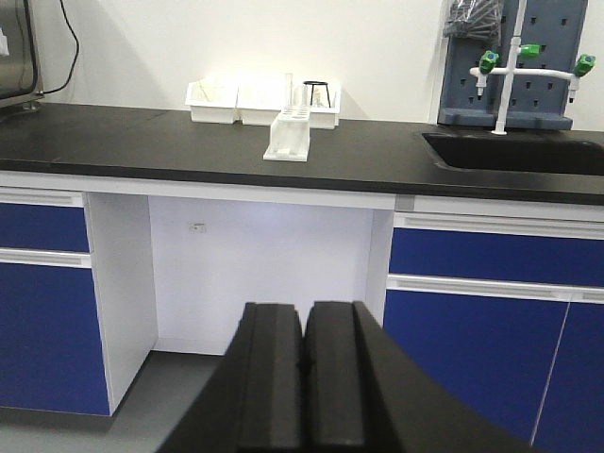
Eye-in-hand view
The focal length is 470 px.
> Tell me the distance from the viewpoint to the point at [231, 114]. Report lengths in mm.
around 1436 mm
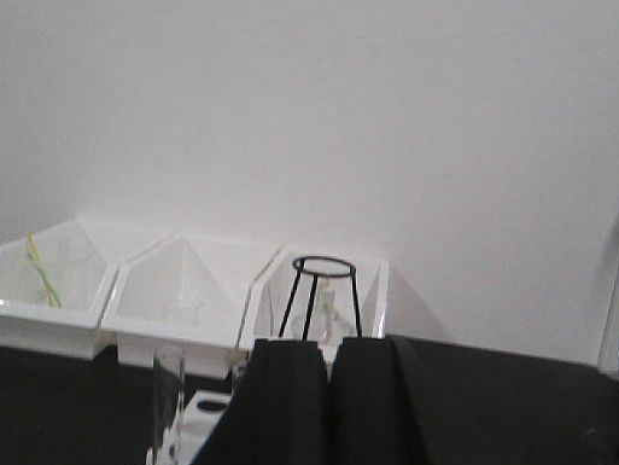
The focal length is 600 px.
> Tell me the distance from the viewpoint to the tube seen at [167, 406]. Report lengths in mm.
around 359 mm
